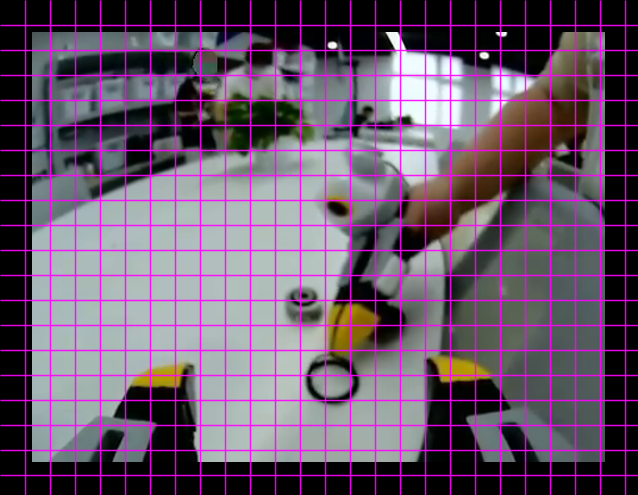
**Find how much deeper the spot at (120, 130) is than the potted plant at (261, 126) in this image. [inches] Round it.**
43

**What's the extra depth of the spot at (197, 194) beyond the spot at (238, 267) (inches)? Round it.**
13

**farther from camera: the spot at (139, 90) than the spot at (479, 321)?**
Yes.

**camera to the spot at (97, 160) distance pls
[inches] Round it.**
60

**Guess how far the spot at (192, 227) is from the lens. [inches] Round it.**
19

